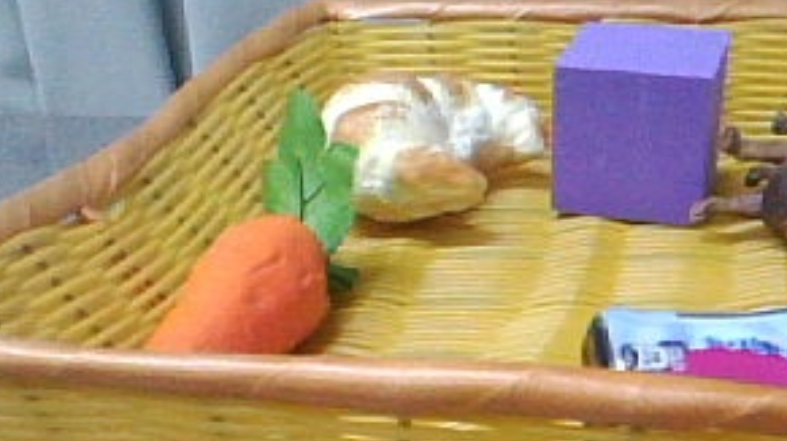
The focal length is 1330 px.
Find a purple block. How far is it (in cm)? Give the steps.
Position in the image: (639, 87)
Opposite edges: (630, 220), (645, 26)
Size in pixels = √((645 − 630)² + (220 − 26)²) = 195 px
Real size ≈ 7.7 cm
Depth = focal length × real size ÷ size in pixels = 1330 × 7.7 ÷ 195 = 52.5 cm
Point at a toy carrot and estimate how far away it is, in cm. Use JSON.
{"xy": [255, 293], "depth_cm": 38.5}
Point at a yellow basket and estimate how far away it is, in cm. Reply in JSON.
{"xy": [442, 428], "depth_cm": 25.5}
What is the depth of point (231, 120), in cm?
50.2
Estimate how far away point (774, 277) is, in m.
0.466
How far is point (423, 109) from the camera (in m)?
0.514
